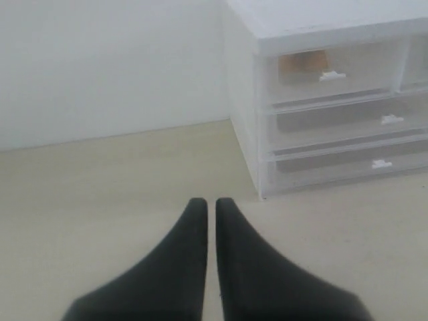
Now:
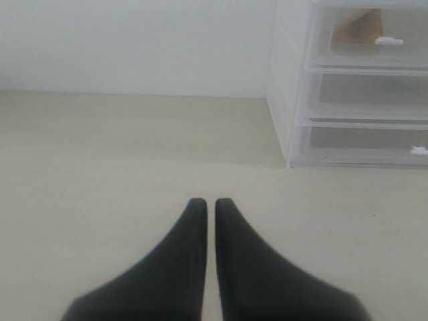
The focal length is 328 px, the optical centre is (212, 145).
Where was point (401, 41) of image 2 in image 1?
[344, 75]
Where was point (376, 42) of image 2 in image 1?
[321, 80]
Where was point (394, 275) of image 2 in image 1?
[371, 306]
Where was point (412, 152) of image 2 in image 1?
[373, 166]
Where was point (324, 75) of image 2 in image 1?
[277, 115]
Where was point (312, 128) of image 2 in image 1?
[276, 162]
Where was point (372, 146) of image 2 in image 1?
[336, 166]
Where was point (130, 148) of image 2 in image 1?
[103, 205]
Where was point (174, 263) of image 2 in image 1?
on the gripper
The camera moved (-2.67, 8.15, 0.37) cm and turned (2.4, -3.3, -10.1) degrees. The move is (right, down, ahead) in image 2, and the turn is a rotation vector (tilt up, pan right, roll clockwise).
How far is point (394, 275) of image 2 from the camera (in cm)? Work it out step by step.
In image 1: (371, 306)
Lens distortion: small
Without the rotation = (371, 306) rotated by (-2.4, 3.3, 10.1) degrees = (365, 357)
Parallax in y = 357 - 275 = 82 px
Pixels from centre = 357 - 145 = 212 px
Depth = (focal length * move down - pixels from centre * move ahead) / parallax = (328 * 8.15 - 212 * 0.37) / 82 = (2673.2 - 78.44) / 82 = 2594.76 / 82 = 31.6 cm
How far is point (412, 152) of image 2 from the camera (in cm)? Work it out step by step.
In image 1: (373, 166)
Lens distortion: small
Without the rotation = (373, 166) rotated by (-2.4, 3.3, 10.1) degrees = (390, 211)
Parallax in y = 211 - 152 = 59 px
Pixels from centre = 211 - 145 = 66 px
Depth = (focal length * move down - pixels from centre * move ahead) / parallax = (328 * 8.15 - 66 * 0.37) / 59 = (2673.2 - 24.42) / 59 = 2648.78 / 59 = 44.9 cm
